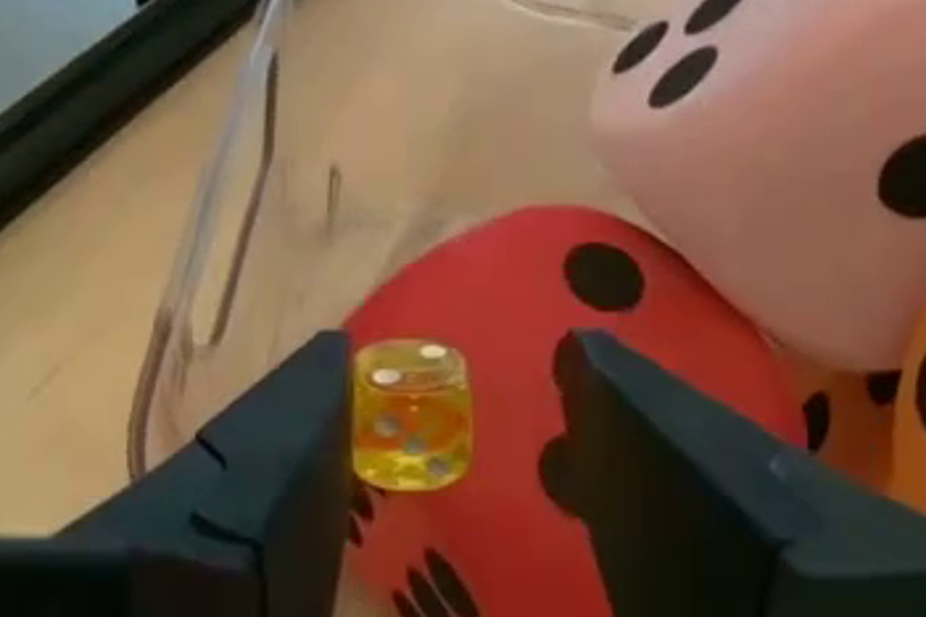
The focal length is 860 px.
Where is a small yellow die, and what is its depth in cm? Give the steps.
Pixel: (412, 415)
Edges: (411, 338), (411, 491)
Apparent span = 491 - 338 = 153 px
True span ≈ 2.1 cm
Depth = focal length · true span / apparent span = 860 · 2.1 / 153 = 11.8 cm
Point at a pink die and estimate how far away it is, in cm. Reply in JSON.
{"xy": [866, 51], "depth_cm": 15.6}
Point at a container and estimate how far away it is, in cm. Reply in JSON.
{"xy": [246, 188], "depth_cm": 29.2}
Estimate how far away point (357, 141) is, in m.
0.311
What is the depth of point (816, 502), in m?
0.064
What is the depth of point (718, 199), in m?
0.176
